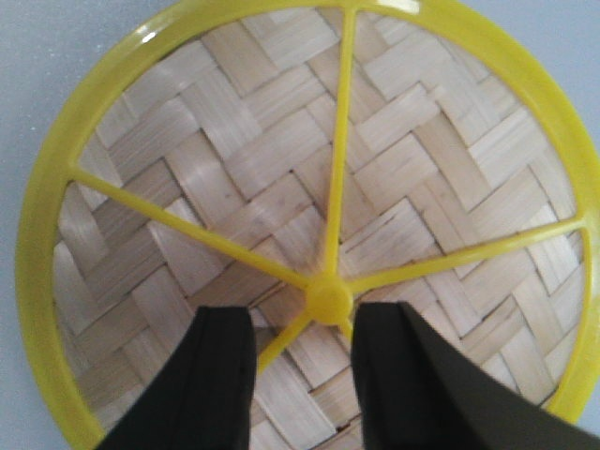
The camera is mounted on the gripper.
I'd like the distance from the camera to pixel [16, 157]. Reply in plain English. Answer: Seen from the camera, pixel [16, 157] lies at a depth of 18.0 cm.
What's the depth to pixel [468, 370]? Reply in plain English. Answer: Looking through the camera, pixel [468, 370] is about 8.3 cm away.
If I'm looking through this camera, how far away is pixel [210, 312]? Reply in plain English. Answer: The depth of pixel [210, 312] is 10.8 cm.
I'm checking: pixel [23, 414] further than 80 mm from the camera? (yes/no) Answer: yes
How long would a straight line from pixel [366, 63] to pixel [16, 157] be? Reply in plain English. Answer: distance from pixel [366, 63] to pixel [16, 157] is roughly 13.7 cm
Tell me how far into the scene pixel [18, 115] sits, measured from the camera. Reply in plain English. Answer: Pixel [18, 115] has a depth from the camera of 18.0 cm.
